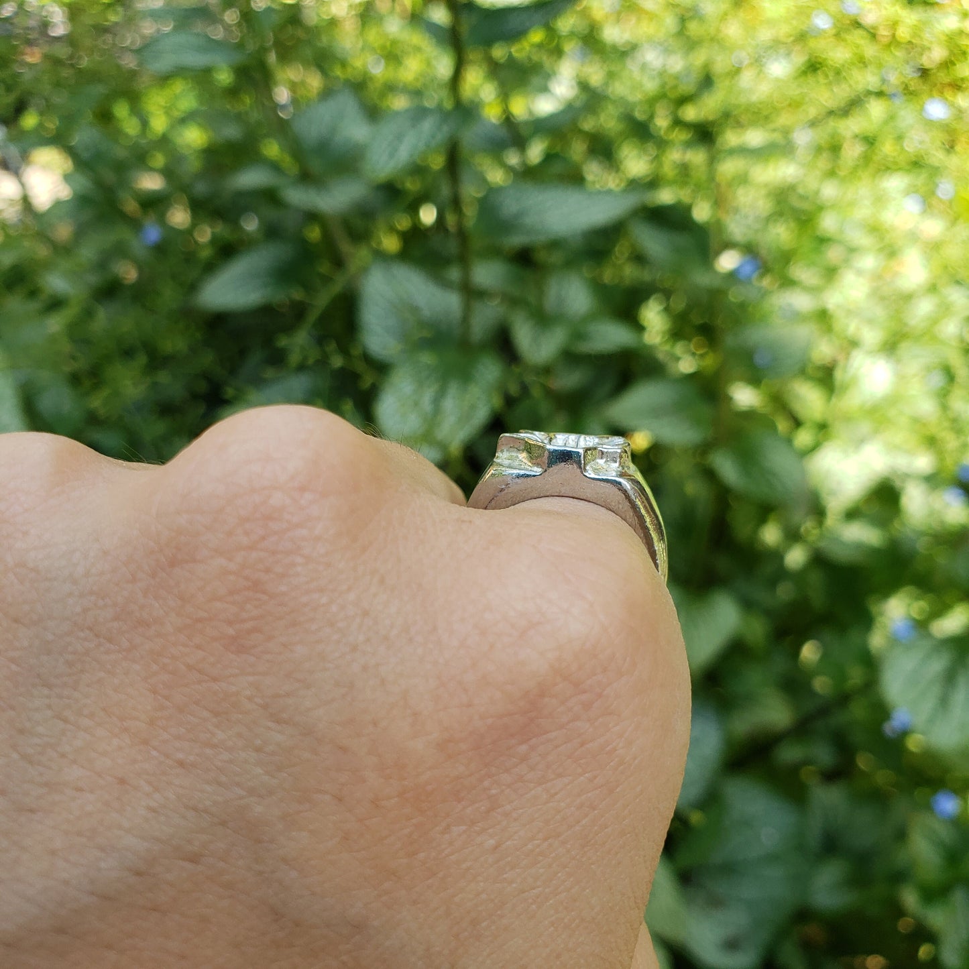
> What depth does the camera see the silver ring seen at column 575, row 479 at? Roughly is fine. Answer in a sentence.
Looking through the camera, the silver ring seen at column 575, row 479 is about 15 cm away.
> What is the depth value of the spot at column 442, row 822? Roughly is fine. Answer in a sentence.
The scene depth at the spot at column 442, row 822 is 13 cm.
> In this image, is the spot at column 192, row 608 over 6.4 cm away from the camera?
Yes
> Looking at this photo, what's the depth of the spot at column 175, row 635? Roughly is fine. Answer in a sentence.
The camera is separated from the spot at column 175, row 635 by 13 cm.
> Compute the depth of the spot at column 638, row 693 in camera coordinates. Roughly is fine. Answer in a sentence.
The camera is separated from the spot at column 638, row 693 by 13 cm.
